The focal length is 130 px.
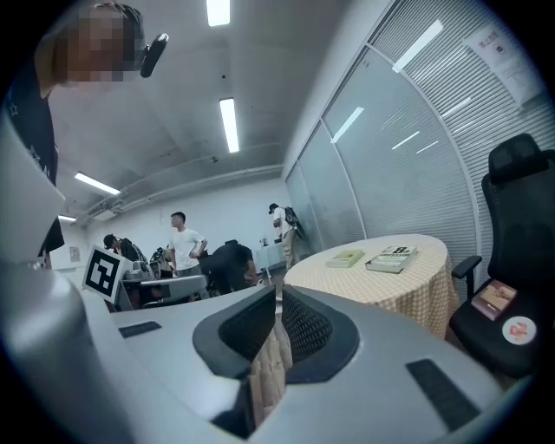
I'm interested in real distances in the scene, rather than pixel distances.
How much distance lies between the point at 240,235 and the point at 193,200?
5.632 feet

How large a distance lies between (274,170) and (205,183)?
6.099 feet

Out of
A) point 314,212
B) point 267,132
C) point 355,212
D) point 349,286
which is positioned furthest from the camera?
point 267,132

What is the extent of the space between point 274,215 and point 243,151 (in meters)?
2.00

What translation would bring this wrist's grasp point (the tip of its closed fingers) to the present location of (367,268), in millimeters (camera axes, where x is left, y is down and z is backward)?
(-436, 178, -430)

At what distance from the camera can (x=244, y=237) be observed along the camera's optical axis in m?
3.44

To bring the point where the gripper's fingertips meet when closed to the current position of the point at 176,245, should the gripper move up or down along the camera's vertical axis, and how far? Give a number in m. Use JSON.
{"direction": "down", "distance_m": 0.378}

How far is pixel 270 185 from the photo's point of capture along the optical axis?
3738 millimetres

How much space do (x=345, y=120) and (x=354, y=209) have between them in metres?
1.05

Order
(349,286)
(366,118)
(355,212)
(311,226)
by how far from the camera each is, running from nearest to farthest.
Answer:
1. (349,286)
2. (366,118)
3. (355,212)
4. (311,226)

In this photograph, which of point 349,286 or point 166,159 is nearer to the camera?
point 349,286

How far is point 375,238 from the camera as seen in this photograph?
40.20 inches

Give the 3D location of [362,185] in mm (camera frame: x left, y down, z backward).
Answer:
(-914, -381, -1239)

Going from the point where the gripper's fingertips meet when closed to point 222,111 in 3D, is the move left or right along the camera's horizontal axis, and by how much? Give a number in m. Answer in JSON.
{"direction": "left", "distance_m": 0.776}

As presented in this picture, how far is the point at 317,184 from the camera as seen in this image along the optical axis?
2.10 meters

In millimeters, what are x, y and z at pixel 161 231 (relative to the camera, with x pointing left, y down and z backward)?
(3403, 337, -3079)

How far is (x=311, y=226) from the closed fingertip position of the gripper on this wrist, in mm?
2700

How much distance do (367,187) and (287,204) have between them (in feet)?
8.51

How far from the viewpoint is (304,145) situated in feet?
6.89

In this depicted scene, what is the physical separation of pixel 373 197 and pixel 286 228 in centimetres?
185.1

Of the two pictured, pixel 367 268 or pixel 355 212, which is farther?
pixel 355 212

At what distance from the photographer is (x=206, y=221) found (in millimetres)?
3350

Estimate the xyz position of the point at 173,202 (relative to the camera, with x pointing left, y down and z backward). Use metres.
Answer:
(3.116, -0.534, -3.255)

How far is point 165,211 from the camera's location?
317.7 cm

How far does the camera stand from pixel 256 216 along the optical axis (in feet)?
11.71

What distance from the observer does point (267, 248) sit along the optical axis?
2.94m

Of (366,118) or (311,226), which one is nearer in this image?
(366,118)
